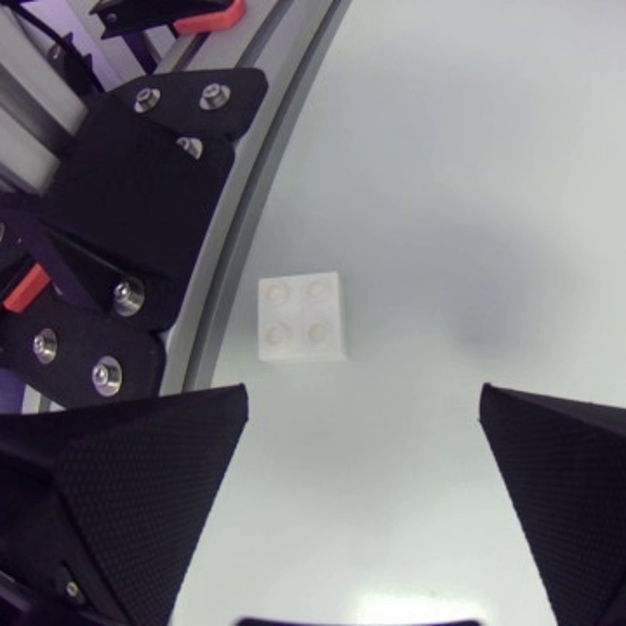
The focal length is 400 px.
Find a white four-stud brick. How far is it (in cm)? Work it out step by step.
Position in the image: (301, 317)
Opposite edges: (296, 276), (302, 362)
Size in pixels = sqrt((302 - 296)**2 + (362 - 276)**2) = 86 px
Physical size ~ 3.3 cm
Distance = focal length * physical size / size in pixels = 400 * 3.3 / 86 = 15.3 cm
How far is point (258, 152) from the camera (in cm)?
15.9
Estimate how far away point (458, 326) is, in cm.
16.0
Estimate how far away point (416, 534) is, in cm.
13.7
